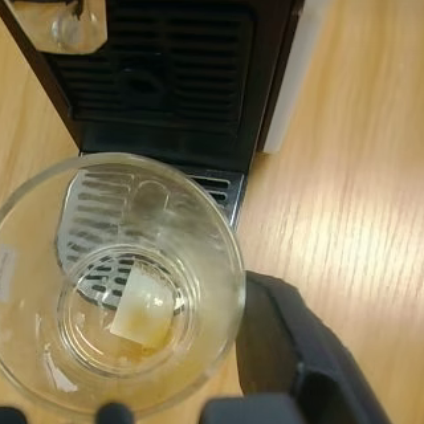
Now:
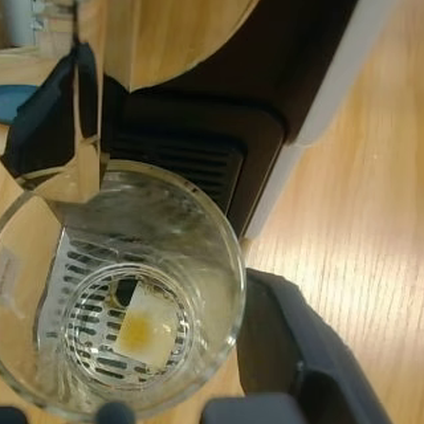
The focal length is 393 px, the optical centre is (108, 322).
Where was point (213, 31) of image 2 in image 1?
out of view
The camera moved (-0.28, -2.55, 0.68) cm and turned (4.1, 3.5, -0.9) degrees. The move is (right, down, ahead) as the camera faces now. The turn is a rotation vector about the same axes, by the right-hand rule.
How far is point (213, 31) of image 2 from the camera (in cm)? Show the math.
In image 1: out of view, so can't triangulate
Depth by eye: about 7.0 cm
